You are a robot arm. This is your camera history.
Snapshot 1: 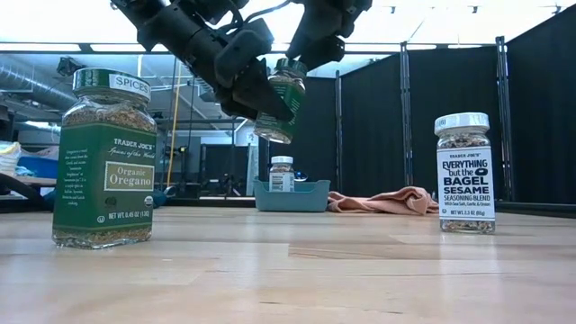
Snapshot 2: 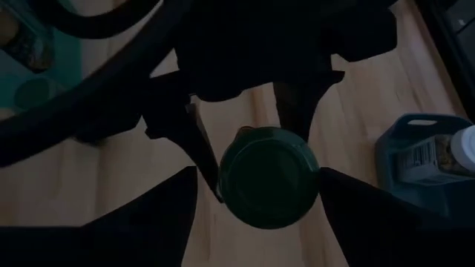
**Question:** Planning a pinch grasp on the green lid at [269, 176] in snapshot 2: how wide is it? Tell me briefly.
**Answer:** My estimate is 4.4 centimetres.

